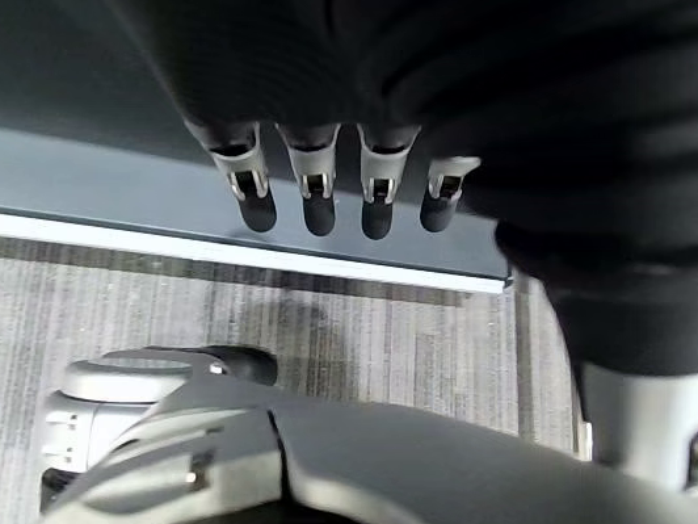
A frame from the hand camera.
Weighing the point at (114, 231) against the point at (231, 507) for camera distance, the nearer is the point at (231, 507).
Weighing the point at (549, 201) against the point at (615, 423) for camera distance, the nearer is the point at (549, 201).
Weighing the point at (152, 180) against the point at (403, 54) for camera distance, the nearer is the point at (403, 54).
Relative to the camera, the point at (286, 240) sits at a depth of 0.474 meters.
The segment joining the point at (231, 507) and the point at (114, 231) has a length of 0.405 meters.
